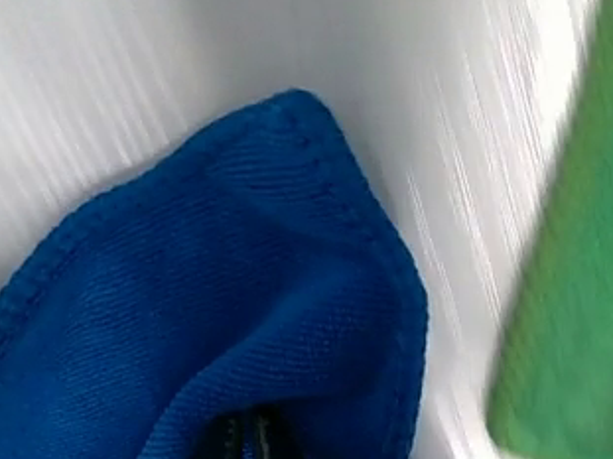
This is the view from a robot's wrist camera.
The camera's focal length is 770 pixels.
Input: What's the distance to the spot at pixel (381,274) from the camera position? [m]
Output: 0.128 m, roughly.
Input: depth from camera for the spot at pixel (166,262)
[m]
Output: I'd estimate 0.133 m.
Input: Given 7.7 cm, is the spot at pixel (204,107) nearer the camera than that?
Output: Nope
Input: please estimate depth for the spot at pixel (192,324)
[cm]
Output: Estimated at 13.7 cm.
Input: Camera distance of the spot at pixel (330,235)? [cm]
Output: Looks like 12.7 cm.
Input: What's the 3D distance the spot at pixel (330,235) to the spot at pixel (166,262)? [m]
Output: 0.029 m or so.
